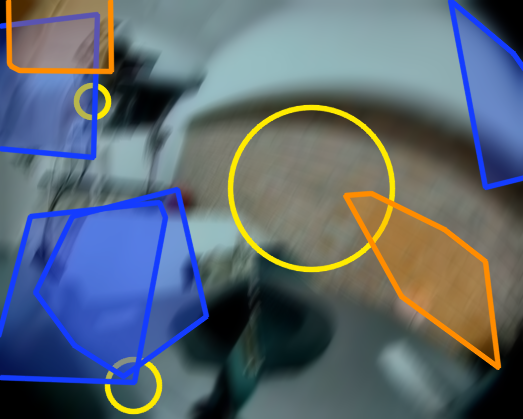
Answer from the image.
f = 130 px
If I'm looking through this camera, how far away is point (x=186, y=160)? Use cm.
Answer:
171.3
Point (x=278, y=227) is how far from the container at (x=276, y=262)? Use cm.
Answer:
34.2
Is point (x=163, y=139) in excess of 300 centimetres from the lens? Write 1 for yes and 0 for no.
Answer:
0
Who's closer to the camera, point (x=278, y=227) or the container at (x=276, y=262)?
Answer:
container at (x=276, y=262)
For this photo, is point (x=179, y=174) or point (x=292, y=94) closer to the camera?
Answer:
point (x=292, y=94)
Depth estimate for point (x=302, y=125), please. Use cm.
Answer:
58.0
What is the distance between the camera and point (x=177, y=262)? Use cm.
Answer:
28.6
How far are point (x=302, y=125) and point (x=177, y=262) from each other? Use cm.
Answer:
75.3
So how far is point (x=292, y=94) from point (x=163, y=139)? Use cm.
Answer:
186.7
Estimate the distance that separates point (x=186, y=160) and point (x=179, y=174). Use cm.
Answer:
29.7
